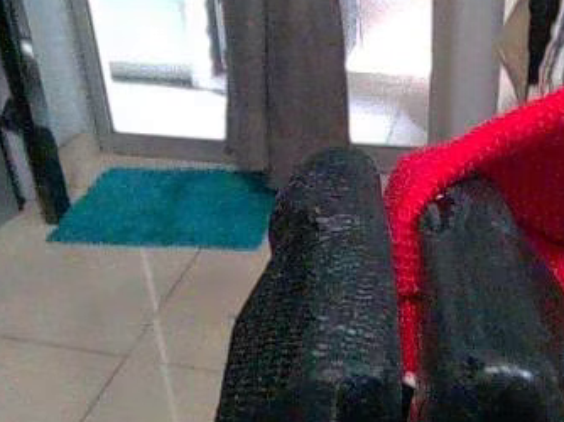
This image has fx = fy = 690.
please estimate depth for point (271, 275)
72 mm.
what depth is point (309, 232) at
71 mm.
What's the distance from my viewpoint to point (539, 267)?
68 mm.
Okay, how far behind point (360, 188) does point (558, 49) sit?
587 mm.
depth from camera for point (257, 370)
64 mm.
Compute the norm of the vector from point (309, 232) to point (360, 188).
8 mm.
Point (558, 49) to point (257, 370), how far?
682 mm.
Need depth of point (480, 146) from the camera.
76 mm.
